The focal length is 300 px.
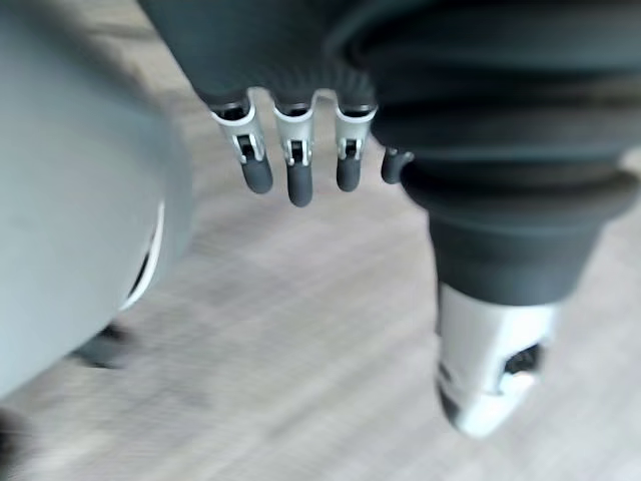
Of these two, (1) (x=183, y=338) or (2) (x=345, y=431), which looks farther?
(2) (x=345, y=431)

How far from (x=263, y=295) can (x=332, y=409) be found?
298 mm

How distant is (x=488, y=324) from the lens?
0.426ft

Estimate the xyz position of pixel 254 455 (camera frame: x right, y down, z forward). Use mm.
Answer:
(-144, 399, 591)

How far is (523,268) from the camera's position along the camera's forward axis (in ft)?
0.247

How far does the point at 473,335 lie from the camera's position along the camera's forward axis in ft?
0.453

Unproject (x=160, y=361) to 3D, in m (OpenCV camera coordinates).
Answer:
(-0.286, 0.191, 0.520)

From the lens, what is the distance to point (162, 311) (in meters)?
0.521

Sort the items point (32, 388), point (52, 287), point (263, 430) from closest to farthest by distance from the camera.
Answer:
point (52, 287) < point (32, 388) < point (263, 430)

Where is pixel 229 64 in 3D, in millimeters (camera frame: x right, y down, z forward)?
(-21, -39, 66)

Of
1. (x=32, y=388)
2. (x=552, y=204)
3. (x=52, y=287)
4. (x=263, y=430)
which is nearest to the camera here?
(x=552, y=204)

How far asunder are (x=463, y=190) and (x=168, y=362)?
0.589 m

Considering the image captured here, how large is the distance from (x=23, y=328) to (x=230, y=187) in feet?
1.540

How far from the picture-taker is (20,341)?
5.05 inches

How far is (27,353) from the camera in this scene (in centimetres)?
13.5

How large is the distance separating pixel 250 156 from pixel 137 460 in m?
0.598

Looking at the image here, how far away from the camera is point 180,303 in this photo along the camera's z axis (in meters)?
0.534

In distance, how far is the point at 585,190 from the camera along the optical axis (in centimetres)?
5.9

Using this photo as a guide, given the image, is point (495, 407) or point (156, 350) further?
point (156, 350)

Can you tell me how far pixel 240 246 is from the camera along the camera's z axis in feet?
1.907

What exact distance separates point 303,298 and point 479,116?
605mm

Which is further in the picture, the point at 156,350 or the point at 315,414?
the point at 315,414

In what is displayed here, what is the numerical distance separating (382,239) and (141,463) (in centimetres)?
62.0
